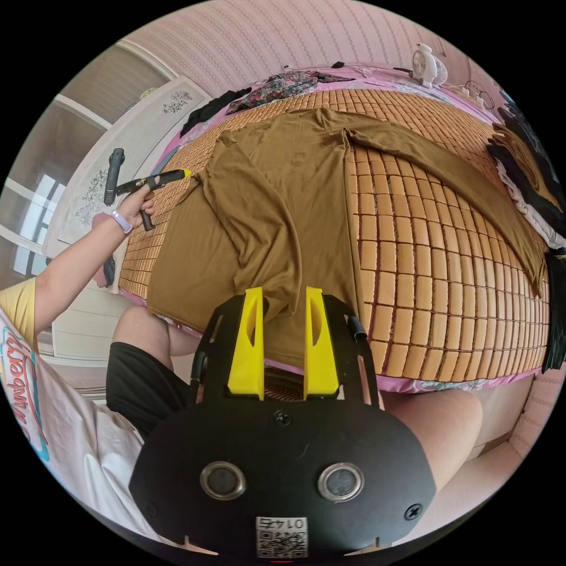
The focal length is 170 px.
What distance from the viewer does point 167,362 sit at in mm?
337

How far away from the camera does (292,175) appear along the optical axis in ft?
0.824

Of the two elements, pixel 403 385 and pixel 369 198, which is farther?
pixel 369 198

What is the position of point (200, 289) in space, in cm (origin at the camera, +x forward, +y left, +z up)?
(27.0, 14.2, -0.1)

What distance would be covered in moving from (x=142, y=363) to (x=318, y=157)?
1.767ft

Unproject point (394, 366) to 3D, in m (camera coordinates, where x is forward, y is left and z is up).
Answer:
(0.145, -0.124, -0.085)

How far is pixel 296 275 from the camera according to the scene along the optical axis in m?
0.206

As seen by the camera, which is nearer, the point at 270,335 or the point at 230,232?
the point at 270,335

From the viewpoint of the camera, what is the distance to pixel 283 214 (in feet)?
0.762

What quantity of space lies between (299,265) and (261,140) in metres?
0.388

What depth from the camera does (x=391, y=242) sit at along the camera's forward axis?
0.173m

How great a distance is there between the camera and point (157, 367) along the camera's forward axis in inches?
10.95

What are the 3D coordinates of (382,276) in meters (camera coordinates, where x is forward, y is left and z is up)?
(0.170, -0.116, 0.014)

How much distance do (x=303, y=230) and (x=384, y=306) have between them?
5.58 inches

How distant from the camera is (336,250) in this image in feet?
0.636

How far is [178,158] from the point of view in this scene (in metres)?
0.577

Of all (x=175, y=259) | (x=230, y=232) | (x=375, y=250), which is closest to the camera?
(x=375, y=250)

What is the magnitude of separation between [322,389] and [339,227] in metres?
0.194

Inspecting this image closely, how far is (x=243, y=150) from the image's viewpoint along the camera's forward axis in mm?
341

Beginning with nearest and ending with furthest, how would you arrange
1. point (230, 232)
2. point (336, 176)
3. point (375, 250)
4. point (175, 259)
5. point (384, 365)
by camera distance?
point (384, 365)
point (375, 250)
point (336, 176)
point (230, 232)
point (175, 259)

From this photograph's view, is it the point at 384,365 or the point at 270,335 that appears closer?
the point at 384,365

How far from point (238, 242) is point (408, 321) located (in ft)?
0.850

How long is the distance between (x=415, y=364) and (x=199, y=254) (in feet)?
1.222
